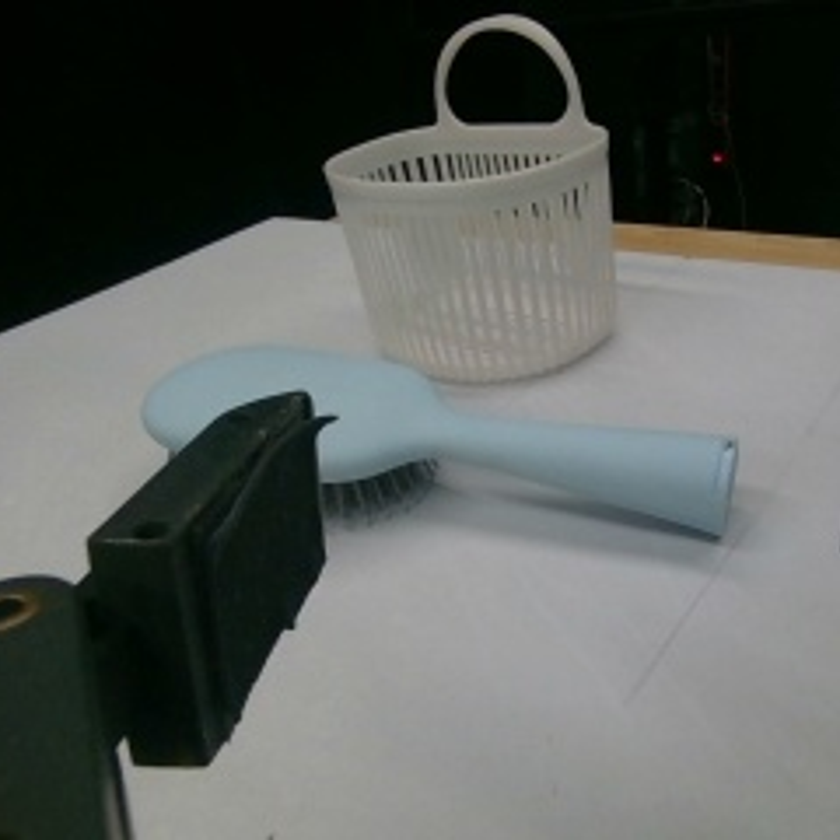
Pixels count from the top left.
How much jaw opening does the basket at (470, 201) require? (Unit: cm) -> approx. 11.8 centimeters
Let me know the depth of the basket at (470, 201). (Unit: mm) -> approx. 288 millimeters
